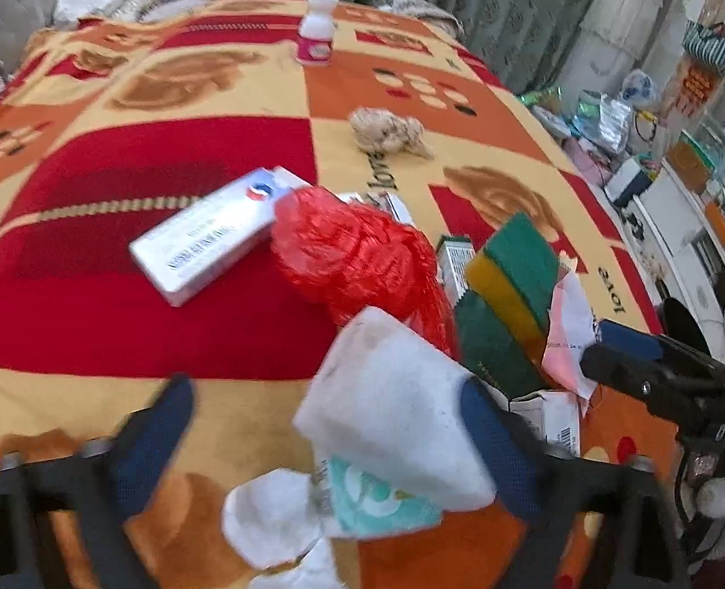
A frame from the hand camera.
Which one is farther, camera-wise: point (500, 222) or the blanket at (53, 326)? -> point (500, 222)
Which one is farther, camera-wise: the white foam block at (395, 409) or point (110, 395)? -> point (110, 395)
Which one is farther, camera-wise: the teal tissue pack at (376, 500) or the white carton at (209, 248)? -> the white carton
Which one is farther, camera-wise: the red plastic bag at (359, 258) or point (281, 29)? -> point (281, 29)
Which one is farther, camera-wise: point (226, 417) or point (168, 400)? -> point (226, 417)
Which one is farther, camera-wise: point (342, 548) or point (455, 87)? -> point (455, 87)
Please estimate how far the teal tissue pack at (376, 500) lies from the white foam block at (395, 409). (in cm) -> 4.2 centimeters
